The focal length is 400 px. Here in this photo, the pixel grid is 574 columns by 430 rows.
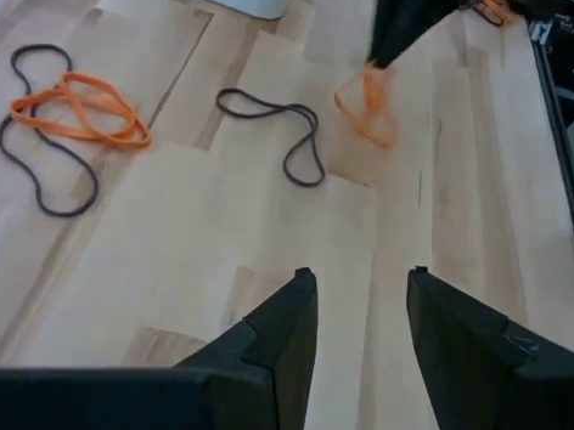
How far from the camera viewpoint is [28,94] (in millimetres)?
287

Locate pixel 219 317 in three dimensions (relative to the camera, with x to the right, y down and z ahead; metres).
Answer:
(-0.039, 0.060, 0.234)

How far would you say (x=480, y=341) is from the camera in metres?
0.06

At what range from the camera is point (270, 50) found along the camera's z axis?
36.2 centimetres

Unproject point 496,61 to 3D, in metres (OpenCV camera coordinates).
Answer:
(0.247, -0.181, 0.439)

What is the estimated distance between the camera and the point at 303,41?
1.242 ft

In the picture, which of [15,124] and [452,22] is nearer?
[15,124]

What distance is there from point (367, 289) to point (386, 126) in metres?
0.16

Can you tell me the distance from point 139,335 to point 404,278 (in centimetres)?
17.0

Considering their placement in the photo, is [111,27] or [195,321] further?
[111,27]

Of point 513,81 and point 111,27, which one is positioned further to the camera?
point 513,81

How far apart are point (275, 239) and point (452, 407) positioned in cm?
19.8

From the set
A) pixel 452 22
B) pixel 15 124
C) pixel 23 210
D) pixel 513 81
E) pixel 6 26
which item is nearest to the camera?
pixel 23 210

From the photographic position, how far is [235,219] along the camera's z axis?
268mm

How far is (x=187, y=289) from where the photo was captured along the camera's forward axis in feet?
0.78

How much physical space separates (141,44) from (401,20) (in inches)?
8.18

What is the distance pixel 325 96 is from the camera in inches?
13.64

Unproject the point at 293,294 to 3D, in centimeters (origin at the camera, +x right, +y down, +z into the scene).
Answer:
(0.2, 1.8, 8.8)

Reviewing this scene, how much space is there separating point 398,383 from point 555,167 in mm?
281

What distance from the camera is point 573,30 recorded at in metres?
0.56

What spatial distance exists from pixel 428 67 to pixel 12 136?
0.36 meters

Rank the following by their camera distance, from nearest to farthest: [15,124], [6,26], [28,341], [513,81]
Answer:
[28,341] < [15,124] < [6,26] < [513,81]

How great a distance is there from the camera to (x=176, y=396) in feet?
0.12
